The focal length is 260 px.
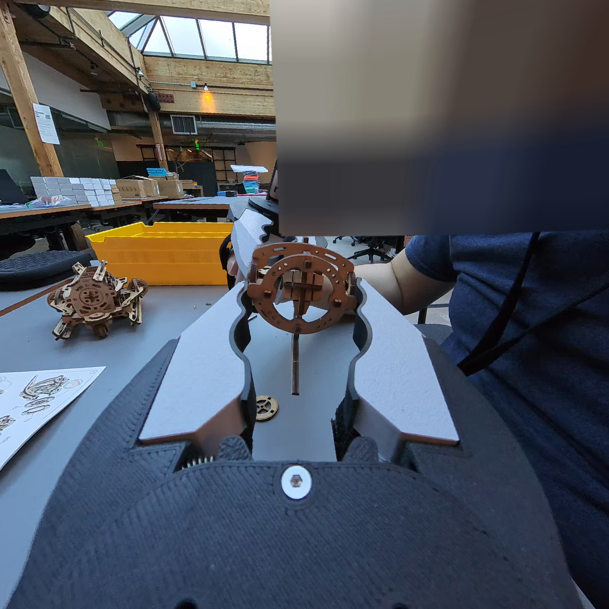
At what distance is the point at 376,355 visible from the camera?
0.084 meters

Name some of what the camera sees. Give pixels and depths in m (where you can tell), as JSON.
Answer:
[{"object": "larger built wooden model", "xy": [95, 296], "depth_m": 0.339}, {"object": "small gear", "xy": [266, 408], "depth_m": 0.239}, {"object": "yellow bin", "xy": [164, 254], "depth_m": 0.493}, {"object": "thin wooden rod", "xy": [295, 363], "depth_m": 0.149}, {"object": "round wooden ring assembly", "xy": [298, 321]}]

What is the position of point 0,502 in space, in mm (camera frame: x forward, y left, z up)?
(167, 199, -130)

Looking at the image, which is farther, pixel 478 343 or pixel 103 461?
pixel 478 343

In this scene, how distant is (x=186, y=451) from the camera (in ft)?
0.198

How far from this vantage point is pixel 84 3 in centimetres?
299.3

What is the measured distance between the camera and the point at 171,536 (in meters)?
0.043

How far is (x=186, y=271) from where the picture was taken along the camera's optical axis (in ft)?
1.696

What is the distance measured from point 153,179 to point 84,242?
2000mm

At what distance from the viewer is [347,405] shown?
7.7cm

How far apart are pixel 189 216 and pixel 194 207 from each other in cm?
22.7

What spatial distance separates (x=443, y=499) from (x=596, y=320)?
221mm

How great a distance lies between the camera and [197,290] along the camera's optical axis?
51.5cm

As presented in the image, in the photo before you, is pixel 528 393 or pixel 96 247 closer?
pixel 528 393

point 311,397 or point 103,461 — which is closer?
point 103,461

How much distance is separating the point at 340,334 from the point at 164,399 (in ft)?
1.025

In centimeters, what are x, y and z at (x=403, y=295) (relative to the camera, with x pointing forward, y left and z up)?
(43.4, -16.8, 1.5)

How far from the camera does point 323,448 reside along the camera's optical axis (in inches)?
8.18
